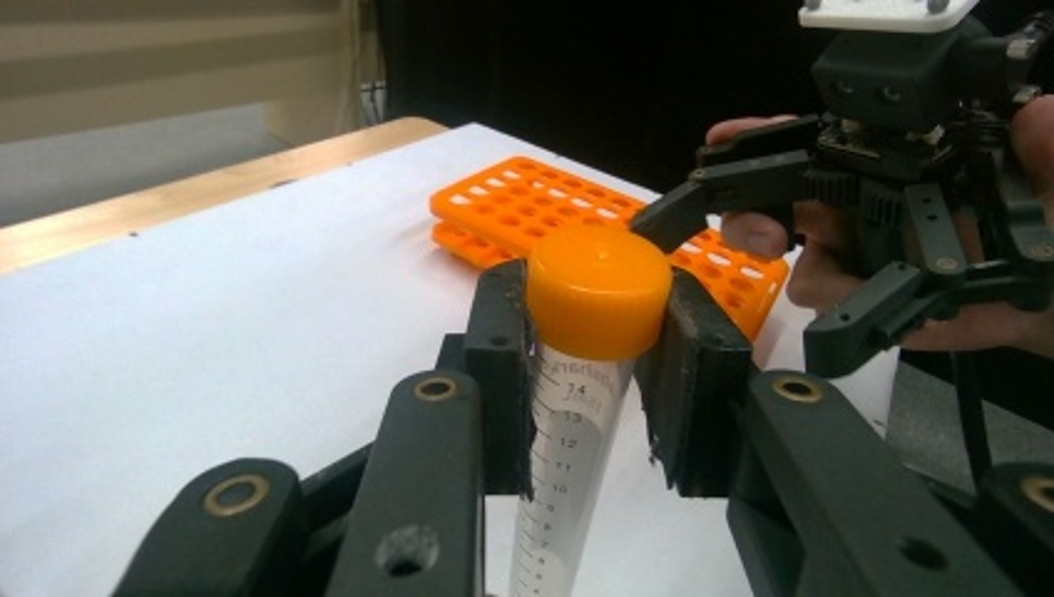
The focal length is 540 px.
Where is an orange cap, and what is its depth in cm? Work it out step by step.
Location: (597, 269)
Edges: (528, 293), (667, 293)
Size in the image = 667 - 528 = 139 px
True size ≈ 2.3 cm
Depth = focal length · true size / size in the image = 540 · 2.3 / 139 = 8.9 cm
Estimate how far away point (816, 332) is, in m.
0.155
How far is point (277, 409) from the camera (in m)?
0.287
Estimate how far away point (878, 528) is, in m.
0.051
